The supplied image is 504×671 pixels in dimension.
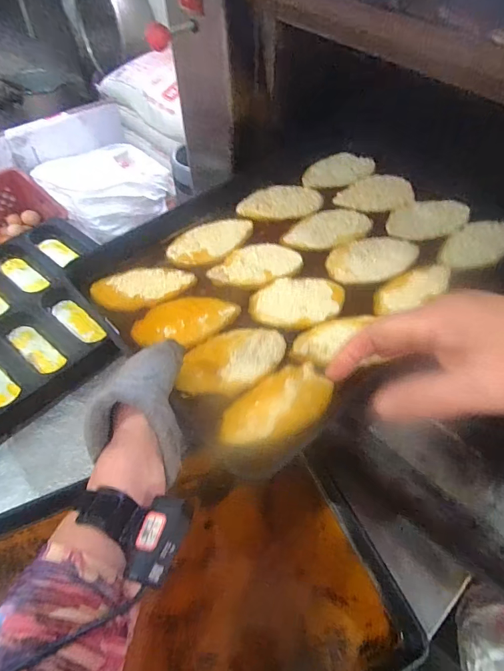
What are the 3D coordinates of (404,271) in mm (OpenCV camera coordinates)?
(223, -87, 584)

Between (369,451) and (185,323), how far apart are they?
0.938ft

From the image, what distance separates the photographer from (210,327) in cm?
51.9

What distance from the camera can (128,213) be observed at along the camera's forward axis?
3.824 feet

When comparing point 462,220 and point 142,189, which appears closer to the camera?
point 462,220

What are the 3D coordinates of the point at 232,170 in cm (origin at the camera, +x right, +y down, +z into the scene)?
(-3.5, -29.1, 76.8)

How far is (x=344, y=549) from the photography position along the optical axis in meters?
0.523

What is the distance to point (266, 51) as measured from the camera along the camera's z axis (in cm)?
65.7

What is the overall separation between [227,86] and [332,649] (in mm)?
837

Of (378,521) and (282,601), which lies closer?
(282,601)

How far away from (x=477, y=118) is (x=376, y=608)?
0.785 metres

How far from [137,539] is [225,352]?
0.252 metres

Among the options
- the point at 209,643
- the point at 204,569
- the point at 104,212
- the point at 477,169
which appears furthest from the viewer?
the point at 104,212

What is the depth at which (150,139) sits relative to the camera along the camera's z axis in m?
1.960

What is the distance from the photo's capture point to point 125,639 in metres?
0.276

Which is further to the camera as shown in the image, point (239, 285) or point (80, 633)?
point (239, 285)

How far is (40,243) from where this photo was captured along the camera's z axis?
95.2 centimetres

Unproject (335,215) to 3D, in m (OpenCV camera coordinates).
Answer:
(0.134, -0.183, 0.657)

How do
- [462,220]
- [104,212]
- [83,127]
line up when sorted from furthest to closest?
[83,127] → [104,212] → [462,220]

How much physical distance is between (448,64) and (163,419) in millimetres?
485

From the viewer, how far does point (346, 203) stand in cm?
68.1

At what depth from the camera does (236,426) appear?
42.4 cm

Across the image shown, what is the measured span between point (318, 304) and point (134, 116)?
173.7 centimetres
